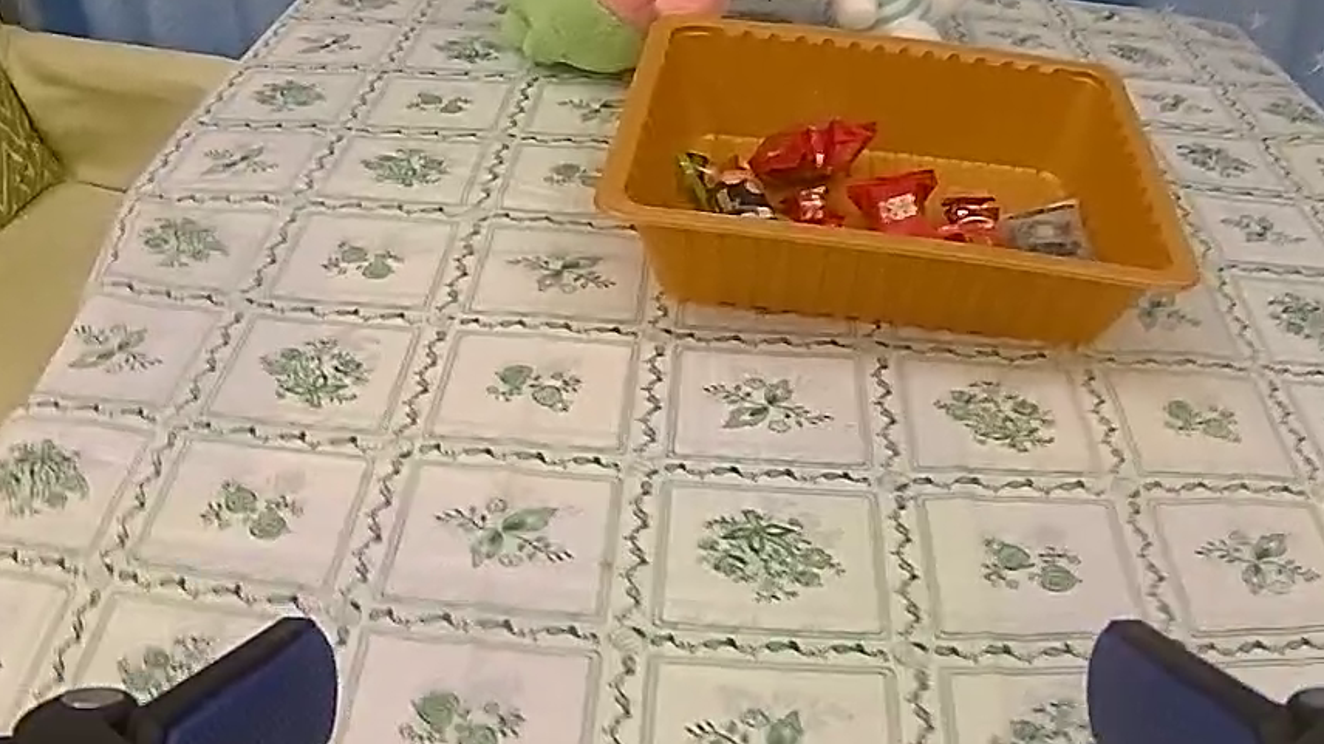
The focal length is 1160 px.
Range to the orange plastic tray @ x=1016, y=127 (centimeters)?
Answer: 64.4
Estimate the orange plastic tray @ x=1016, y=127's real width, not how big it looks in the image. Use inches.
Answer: 10.7
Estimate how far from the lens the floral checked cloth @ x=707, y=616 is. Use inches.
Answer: 15.7
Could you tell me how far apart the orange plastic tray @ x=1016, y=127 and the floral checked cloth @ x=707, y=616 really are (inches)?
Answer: 14.8
